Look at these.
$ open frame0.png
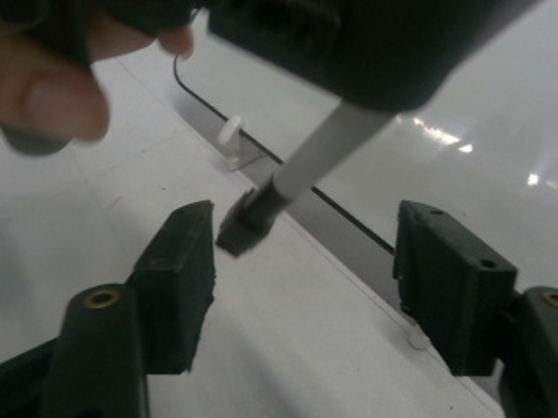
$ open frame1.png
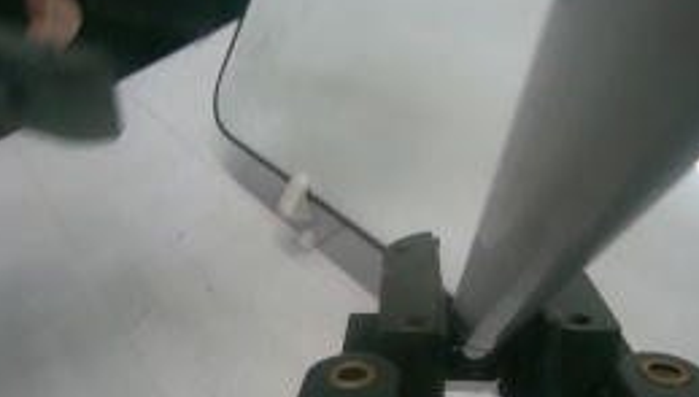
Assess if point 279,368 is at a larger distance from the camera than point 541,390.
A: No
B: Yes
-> B: Yes
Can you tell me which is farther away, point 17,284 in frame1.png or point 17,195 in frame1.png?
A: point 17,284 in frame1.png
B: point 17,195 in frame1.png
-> B: point 17,195 in frame1.png
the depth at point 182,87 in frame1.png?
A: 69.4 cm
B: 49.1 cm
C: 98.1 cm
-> B: 49.1 cm
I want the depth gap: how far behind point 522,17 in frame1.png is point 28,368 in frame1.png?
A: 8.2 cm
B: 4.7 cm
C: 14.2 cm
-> A: 8.2 cm
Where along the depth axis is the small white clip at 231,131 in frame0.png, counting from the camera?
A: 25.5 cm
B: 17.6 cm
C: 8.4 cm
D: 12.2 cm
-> A: 25.5 cm
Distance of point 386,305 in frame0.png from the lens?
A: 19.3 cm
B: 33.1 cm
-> A: 19.3 cm
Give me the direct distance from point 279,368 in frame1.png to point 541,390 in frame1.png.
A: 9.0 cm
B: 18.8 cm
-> B: 18.8 cm
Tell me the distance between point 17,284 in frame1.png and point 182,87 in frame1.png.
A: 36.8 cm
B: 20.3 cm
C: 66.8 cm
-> B: 20.3 cm
